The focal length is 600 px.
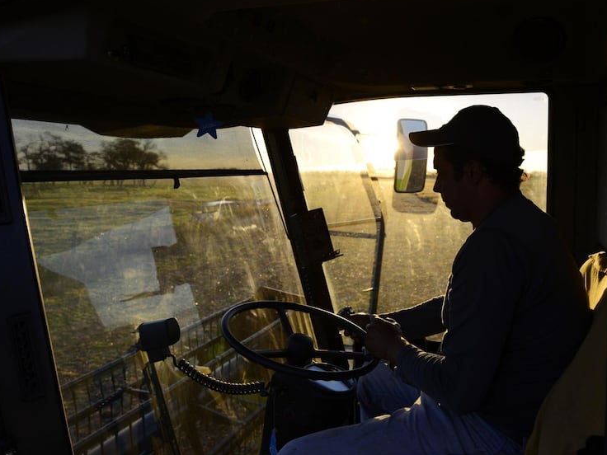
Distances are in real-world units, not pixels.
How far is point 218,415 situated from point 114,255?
2.65 ft

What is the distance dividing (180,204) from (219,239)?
269 millimetres

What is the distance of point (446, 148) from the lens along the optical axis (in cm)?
189

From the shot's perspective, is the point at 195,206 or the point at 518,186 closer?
the point at 518,186

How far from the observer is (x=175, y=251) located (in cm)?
229

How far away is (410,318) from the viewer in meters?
2.53

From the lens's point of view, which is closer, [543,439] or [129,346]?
[543,439]

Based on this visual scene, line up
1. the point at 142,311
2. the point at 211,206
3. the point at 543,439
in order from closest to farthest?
the point at 543,439
the point at 142,311
the point at 211,206

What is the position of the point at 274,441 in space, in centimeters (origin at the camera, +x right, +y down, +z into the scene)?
(-10, 74, 208)

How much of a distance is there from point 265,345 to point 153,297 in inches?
28.2

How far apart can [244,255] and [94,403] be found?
0.99m

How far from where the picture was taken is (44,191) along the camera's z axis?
1.81m

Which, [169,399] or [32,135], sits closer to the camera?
[32,135]

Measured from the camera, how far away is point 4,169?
4.74 feet

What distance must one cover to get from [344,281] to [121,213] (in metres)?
1.67

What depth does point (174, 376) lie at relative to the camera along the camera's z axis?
2.20 meters

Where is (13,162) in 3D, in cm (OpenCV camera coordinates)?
(-70, -16, 146)

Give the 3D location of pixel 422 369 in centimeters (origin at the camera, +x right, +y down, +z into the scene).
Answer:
(34, 40, 169)

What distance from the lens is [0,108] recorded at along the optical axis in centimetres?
145

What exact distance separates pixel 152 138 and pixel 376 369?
4.09 feet

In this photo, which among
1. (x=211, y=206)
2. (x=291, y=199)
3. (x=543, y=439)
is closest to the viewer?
(x=543, y=439)

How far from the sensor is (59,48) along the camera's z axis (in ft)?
4.77

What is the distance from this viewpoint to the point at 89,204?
1.97 metres
